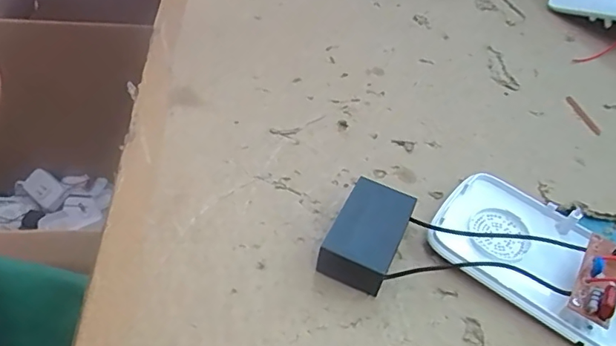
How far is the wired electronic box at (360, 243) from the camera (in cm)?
23.3
